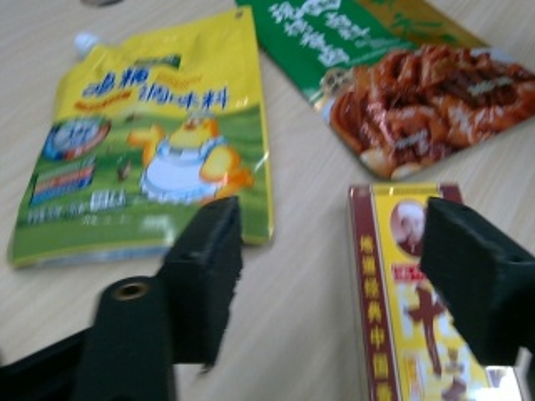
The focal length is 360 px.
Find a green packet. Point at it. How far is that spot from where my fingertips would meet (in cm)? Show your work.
Where the fingertips would meet: pixel (332, 224), depth ≈ 11.4 cm
Green packet: pixel (156, 146), depth ≈ 20.8 cm
Ahead = object depth − fingertip depth = 20.8 − 11.4 = 9.4 cm
Right of the fingertips ≈ -9.3 cm
Down from the fingertips ≈ -3.9 cm
Total distance = √(ahead² + right² + down²) = √(9.4² + (-9.3)² + (-3.9)²) = 13.8 cm
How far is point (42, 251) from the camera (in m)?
0.180
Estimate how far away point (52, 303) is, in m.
0.183
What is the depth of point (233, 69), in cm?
25.8
